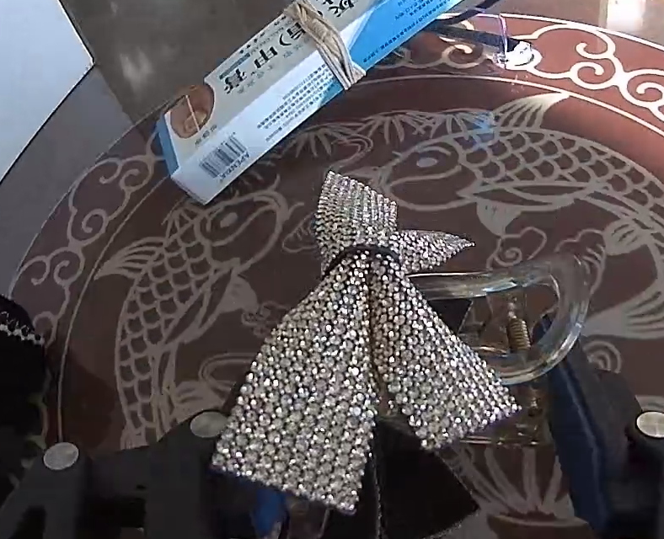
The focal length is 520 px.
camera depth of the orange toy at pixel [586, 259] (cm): not visible
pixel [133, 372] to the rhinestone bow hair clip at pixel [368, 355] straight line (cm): 11.5
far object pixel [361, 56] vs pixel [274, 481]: pixel [361, 56]
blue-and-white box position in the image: [310, 58]
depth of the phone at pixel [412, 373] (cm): can't see any phone
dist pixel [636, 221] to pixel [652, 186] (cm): 1.6
